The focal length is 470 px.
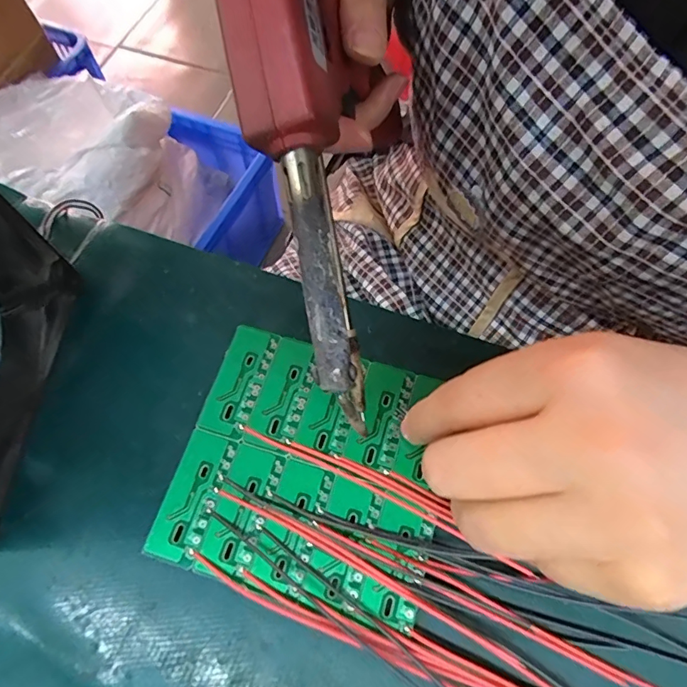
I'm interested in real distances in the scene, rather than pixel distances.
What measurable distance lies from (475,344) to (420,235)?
144 millimetres

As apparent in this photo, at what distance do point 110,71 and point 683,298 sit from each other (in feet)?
5.357

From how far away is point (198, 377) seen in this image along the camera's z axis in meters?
0.206

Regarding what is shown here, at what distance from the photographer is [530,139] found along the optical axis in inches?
7.34

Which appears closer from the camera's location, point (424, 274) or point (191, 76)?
point (424, 274)

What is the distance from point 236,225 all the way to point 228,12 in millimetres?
803

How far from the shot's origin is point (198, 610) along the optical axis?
0.555 feet

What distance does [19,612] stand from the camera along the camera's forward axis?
170 millimetres

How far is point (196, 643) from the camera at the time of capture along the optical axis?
0.543 ft

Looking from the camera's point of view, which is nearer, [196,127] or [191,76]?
[196,127]

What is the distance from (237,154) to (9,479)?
94.6 cm

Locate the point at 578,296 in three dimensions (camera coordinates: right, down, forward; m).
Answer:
(0.121, -0.024, 0.242)

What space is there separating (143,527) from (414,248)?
9.69 inches

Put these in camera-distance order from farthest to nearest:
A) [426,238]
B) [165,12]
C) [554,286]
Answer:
[165,12]
[426,238]
[554,286]

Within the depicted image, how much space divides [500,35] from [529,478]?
0.522 ft

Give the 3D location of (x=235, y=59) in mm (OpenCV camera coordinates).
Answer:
(-34, -90, 150)

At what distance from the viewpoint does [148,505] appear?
0.183 meters

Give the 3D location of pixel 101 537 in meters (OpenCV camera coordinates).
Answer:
(-0.092, 0.074, 0.180)

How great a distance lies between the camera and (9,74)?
34.13 inches

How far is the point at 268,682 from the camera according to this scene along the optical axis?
0.529ft

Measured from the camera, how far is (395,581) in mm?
167

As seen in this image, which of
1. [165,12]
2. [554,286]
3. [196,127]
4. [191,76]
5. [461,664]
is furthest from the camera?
[165,12]

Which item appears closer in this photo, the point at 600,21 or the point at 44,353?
the point at 600,21
